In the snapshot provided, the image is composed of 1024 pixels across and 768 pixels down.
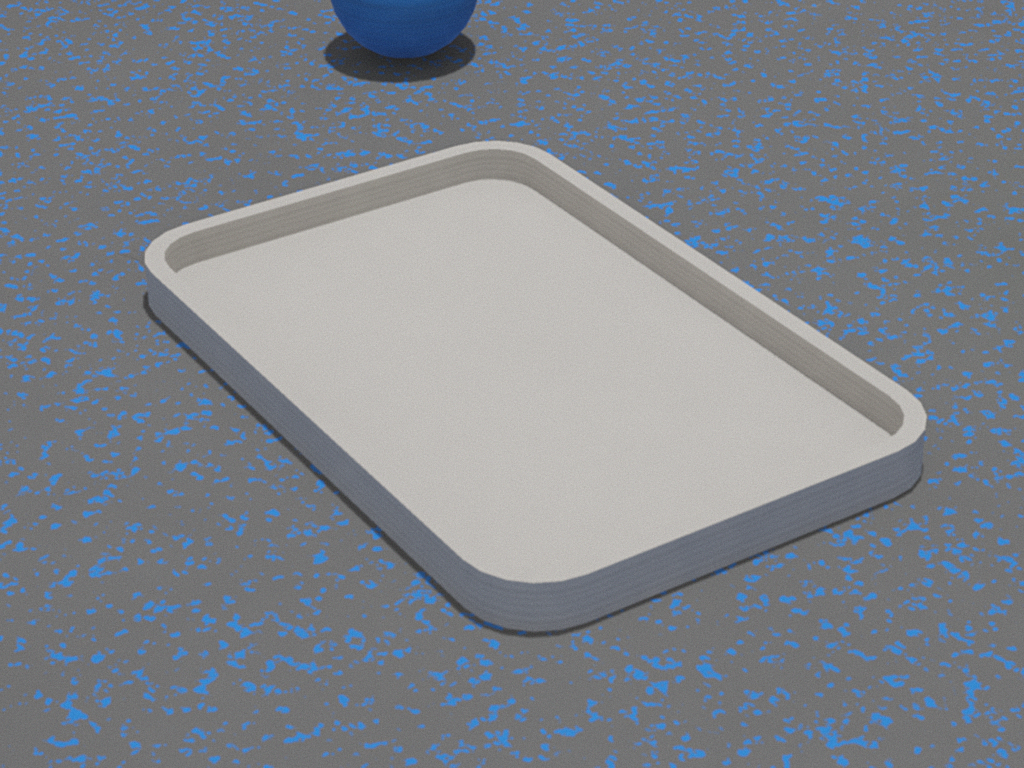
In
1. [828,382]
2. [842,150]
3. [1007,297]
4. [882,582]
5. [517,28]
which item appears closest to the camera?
[882,582]

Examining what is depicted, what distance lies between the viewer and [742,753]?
17.18 inches

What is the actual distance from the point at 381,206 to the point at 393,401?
92mm

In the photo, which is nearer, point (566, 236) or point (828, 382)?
point (828, 382)

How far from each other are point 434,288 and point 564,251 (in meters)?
0.036

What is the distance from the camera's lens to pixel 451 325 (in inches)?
22.12

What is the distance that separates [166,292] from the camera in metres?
0.563

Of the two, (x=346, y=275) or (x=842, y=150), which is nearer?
(x=346, y=275)

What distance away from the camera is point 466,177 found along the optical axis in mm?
623

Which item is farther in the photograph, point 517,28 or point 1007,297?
point 517,28

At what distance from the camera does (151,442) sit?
52.6 centimetres

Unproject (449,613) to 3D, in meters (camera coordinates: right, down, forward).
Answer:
(-0.012, 0.044, 0.473)

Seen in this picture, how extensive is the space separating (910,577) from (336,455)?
120 mm

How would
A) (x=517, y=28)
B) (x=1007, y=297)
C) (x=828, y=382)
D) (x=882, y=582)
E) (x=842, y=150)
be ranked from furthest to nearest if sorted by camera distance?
(x=517, y=28), (x=842, y=150), (x=1007, y=297), (x=828, y=382), (x=882, y=582)

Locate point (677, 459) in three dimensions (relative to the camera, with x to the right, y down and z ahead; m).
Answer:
(0.035, 0.016, 0.513)

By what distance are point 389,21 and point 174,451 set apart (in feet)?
0.635

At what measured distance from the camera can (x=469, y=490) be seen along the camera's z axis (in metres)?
0.504

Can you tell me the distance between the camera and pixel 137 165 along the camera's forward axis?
0.641m

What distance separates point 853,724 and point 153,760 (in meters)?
0.126

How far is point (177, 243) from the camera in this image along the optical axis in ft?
1.909

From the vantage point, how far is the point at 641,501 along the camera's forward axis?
1.639 ft

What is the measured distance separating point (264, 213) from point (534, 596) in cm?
16.7

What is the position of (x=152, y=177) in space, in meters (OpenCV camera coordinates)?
(-0.094, -0.054, 0.635)
